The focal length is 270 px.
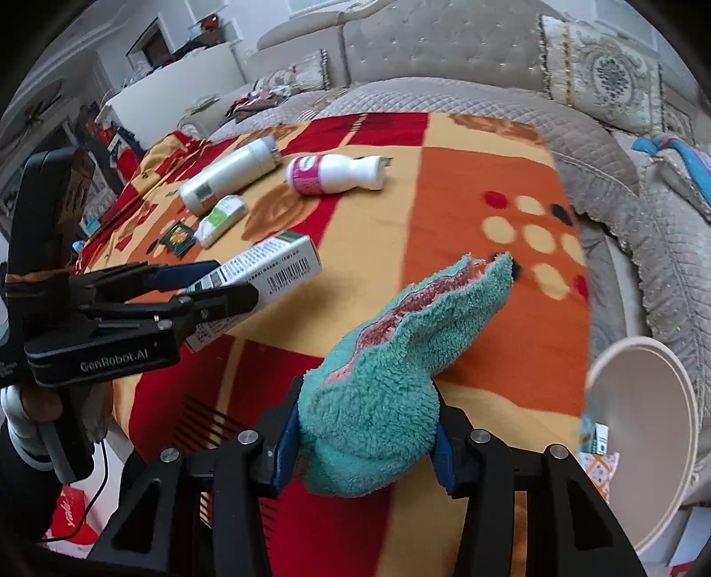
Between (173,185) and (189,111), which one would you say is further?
(189,111)

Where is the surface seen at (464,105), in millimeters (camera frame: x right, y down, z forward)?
(381, -751, 716)

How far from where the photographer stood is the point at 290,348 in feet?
0.667

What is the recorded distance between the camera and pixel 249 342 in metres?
0.215

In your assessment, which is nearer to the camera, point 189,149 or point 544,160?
point 544,160

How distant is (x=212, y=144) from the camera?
0.635 metres

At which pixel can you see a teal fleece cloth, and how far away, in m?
[387,386], 0.087 m

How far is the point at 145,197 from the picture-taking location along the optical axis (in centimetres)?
54.7

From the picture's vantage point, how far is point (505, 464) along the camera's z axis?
6.1 cm

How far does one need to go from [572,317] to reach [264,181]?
0.428 m

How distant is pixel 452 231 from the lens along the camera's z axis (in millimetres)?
230

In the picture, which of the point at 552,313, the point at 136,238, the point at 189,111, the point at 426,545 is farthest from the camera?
the point at 189,111

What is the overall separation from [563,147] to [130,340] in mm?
1109

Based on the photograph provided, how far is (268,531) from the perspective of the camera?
0.132m

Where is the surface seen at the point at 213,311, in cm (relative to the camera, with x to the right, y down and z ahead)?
(-7.2, -0.2, 12.4)

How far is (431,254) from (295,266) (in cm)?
11.8

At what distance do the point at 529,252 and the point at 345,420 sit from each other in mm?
211

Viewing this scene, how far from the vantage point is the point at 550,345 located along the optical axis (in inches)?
6.20
